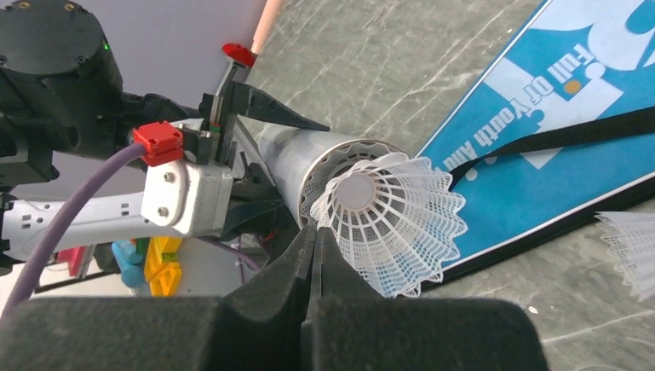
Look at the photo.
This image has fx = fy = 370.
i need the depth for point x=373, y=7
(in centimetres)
49.0 cm
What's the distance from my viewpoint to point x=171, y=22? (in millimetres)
617 mm
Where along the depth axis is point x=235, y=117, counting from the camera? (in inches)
10.3 in
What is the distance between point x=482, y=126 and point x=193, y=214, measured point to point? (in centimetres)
27.7 cm
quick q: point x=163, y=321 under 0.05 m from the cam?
yes
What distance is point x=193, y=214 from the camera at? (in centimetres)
20.7 cm
